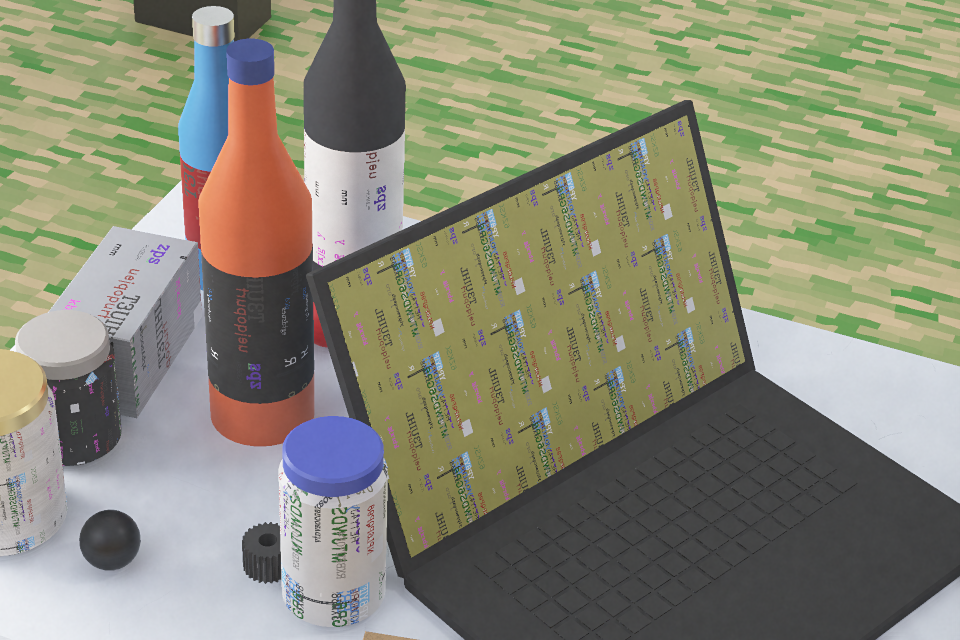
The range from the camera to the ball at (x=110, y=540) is 1.21 m.
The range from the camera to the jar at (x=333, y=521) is 1.14 m.
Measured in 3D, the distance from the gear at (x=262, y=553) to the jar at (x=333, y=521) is 0.10 m.
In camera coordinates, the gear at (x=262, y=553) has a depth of 1.22 m.
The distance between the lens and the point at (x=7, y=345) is 2.82 m.
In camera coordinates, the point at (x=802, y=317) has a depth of 2.96 m.
